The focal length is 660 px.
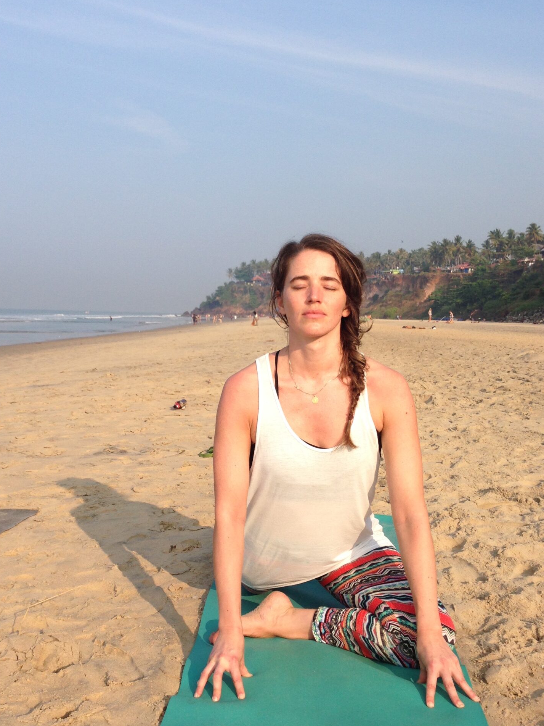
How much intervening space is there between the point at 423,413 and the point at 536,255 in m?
71.3

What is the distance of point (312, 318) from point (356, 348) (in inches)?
10.8

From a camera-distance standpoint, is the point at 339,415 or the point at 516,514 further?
the point at 516,514

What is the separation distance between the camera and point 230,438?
2.32 meters

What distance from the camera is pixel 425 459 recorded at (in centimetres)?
531

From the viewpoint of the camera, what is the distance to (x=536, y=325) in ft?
108

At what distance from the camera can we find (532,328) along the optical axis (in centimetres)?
2905

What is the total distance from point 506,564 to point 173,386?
6.91 metres

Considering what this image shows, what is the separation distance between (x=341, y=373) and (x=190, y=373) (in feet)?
29.9

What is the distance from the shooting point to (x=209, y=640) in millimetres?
2560

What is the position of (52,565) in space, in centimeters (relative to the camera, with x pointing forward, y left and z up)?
(333, 113, -104)

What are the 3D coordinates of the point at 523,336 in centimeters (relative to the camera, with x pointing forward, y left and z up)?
(2164, -811, 85)

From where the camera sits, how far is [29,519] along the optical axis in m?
3.98

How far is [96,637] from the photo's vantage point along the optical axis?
2.62 metres

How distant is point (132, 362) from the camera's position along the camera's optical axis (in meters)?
14.3

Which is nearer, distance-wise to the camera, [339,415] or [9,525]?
[339,415]

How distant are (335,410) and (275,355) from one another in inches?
12.2

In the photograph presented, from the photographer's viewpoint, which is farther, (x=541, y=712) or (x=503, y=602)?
(x=503, y=602)

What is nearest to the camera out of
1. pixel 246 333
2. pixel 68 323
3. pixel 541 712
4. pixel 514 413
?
pixel 541 712

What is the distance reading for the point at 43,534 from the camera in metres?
3.74

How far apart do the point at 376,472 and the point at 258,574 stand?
68 cm

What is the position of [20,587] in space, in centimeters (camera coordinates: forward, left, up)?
(306, 120, -107)

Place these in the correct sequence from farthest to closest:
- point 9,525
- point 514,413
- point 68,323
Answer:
1. point 68,323
2. point 514,413
3. point 9,525
